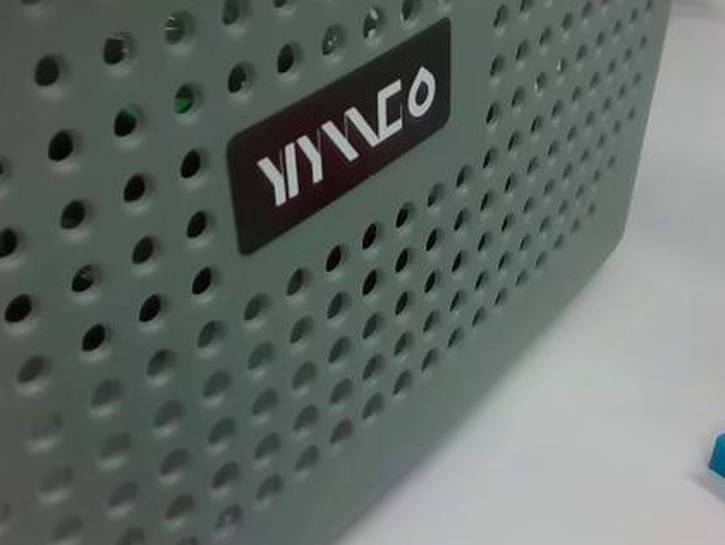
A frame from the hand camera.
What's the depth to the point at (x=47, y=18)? about 12.4 cm
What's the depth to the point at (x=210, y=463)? about 18.1 cm
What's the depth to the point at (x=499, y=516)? about 24.6 cm
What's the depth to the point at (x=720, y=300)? about 32.2 cm
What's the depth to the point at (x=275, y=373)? about 18.6 cm
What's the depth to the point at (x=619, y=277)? about 33.1 cm
